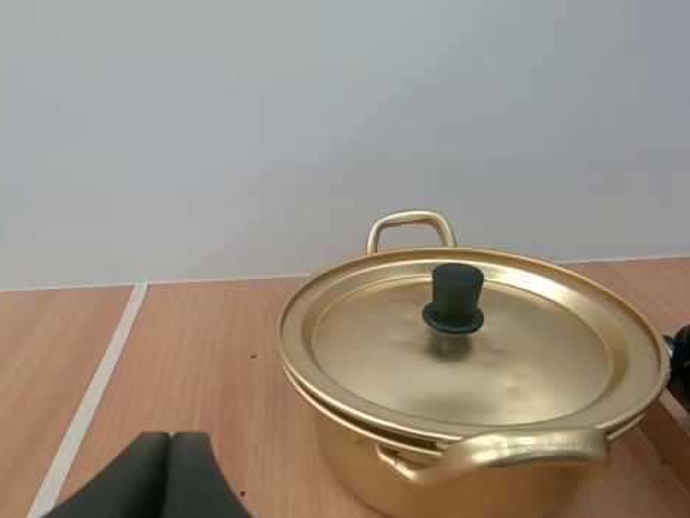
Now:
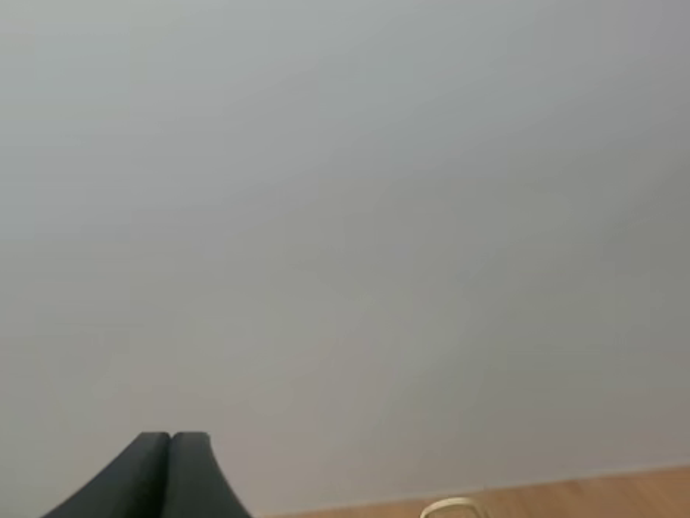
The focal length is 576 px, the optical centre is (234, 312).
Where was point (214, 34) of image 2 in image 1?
out of view
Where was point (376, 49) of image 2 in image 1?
out of view
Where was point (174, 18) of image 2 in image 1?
out of view
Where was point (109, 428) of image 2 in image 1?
[13, 136]
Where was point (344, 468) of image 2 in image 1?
[288, 223]
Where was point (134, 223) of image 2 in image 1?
out of view
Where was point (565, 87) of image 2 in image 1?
out of view
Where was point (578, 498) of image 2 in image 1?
hidden
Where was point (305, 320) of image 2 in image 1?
out of view
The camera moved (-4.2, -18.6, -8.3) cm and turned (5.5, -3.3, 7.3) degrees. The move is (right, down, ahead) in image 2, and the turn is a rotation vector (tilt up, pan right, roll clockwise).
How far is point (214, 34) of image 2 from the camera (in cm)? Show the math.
In image 1: out of view, so can't triangulate
Estimated depth ≈ 39.2 cm
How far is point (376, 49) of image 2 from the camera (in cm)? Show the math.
In image 1: out of view, so can't triangulate
Estimated depth ≈ 38.9 cm
